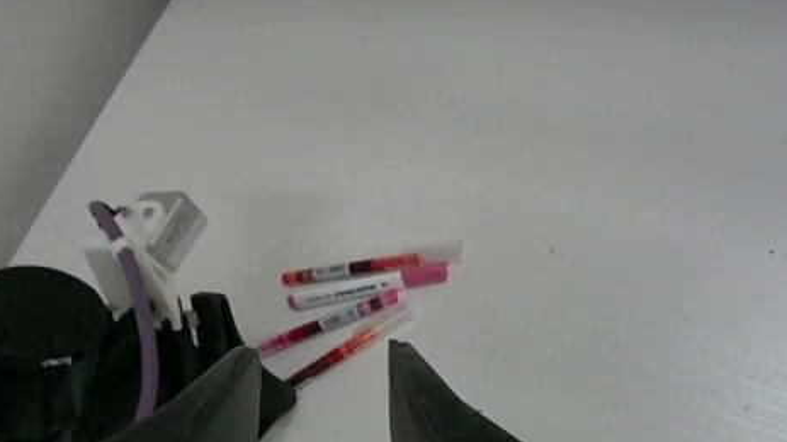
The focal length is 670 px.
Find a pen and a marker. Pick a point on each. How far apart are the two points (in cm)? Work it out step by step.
Pen: pixel (386, 322), depth ≈ 46.1 cm
Marker: pixel (435, 274), depth ≈ 45.6 cm
Gap in the image plane ≈ 4.6 cm
Depth gap = 46.1 − 45.6 = 0.5 cm
Straight-line distance = √(gap in the image plane² + depth gap²) = √(4.6² + 0.5²) = 4.6 cm
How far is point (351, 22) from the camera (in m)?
0.610
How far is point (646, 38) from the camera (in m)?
0.461
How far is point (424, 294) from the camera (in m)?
0.457
